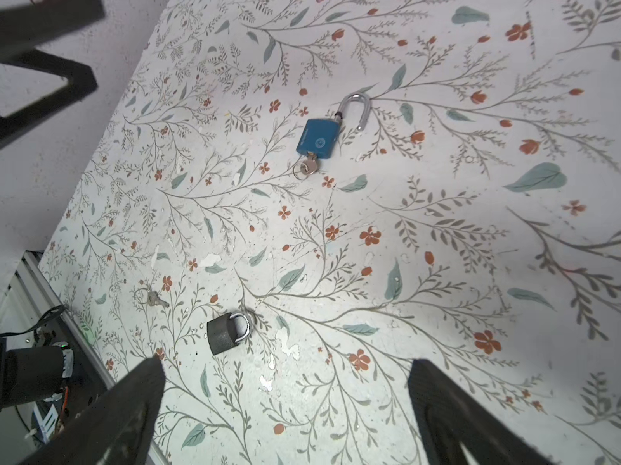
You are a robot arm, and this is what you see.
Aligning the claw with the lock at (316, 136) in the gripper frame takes 3.3 cm right and 4.4 cm up.
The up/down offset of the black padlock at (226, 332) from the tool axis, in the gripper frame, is 11.6 cm down.
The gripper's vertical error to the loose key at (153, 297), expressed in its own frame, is 14.0 cm down.
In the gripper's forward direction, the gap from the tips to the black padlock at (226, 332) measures 12.5 cm.
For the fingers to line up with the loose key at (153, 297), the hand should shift 16.9 cm left.
